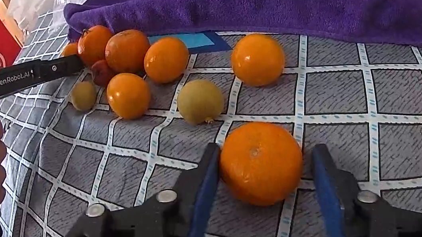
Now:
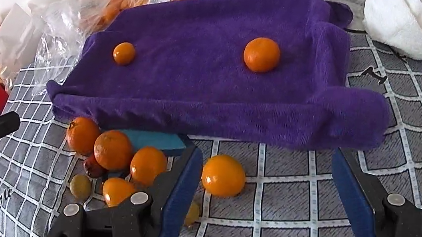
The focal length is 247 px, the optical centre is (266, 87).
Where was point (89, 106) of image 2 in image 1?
[106, 15]
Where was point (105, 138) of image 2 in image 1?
[120, 35]
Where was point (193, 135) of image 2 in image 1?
[223, 31]
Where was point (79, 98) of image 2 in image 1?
[97, 9]
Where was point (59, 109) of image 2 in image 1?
[75, 31]
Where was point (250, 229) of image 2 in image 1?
[290, 125]
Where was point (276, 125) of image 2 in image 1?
[320, 8]
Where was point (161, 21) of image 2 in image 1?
out of view
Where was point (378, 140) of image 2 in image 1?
out of view
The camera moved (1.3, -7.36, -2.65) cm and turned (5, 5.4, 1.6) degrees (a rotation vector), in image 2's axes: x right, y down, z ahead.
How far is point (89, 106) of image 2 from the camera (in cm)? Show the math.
In image 1: (106, 15)
Lens distortion: too large to triangulate
Depth ≈ 22.2 cm
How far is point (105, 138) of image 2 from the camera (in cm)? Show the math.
In image 1: (120, 35)
Lens distortion: too large to triangulate
Depth ≈ 19.4 cm
